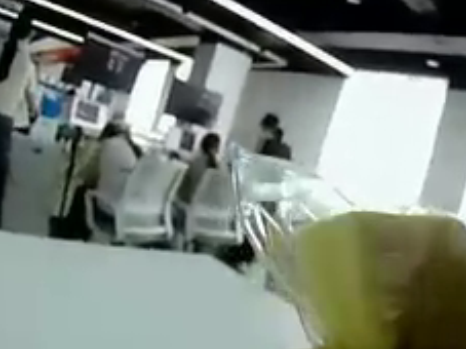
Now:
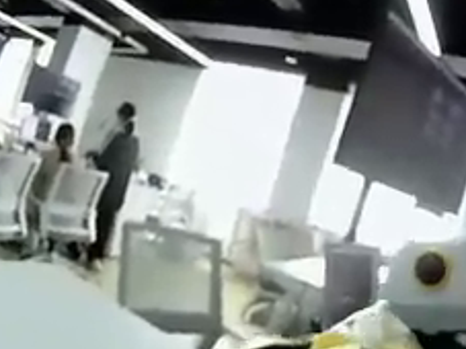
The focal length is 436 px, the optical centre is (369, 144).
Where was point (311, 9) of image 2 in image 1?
[446, 10]
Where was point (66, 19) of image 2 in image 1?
[202, 38]
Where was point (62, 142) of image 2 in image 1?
[209, 150]
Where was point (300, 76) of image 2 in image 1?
[443, 80]
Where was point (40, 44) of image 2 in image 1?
[177, 63]
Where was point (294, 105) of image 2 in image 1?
[439, 108]
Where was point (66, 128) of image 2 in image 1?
[212, 137]
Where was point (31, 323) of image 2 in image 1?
[176, 302]
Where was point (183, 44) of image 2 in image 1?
[323, 54]
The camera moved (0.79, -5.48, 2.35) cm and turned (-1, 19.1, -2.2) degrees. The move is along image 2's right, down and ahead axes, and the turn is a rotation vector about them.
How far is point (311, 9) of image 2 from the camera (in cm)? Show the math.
Match in image 1: (446, 10)
Lens distortion: too large to triangulate
Estimated depth: about 407.3 cm
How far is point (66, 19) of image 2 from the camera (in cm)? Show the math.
Match in image 1: (202, 38)
Lens distortion: too large to triangulate
Estimated depth: about 498.8 cm
